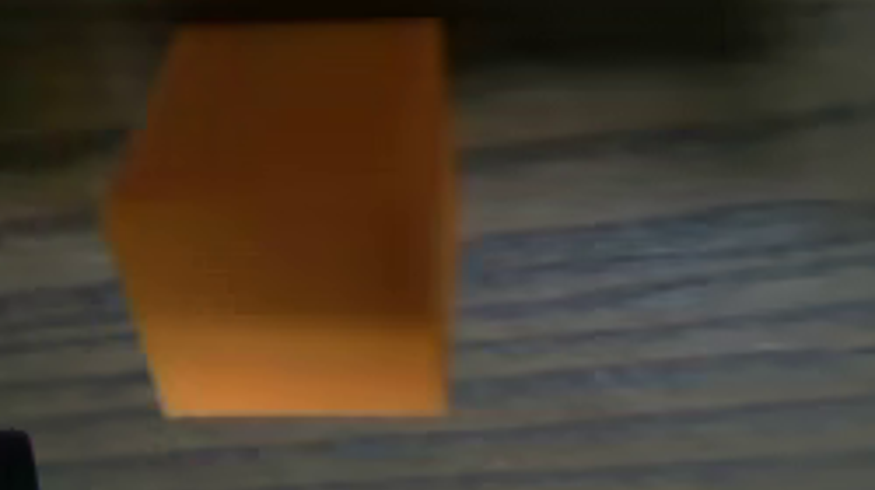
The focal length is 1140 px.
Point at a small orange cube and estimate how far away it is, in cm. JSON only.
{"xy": [292, 222], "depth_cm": 8.9}
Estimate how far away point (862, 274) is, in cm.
12.3
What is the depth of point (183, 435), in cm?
14.4
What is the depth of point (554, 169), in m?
0.12
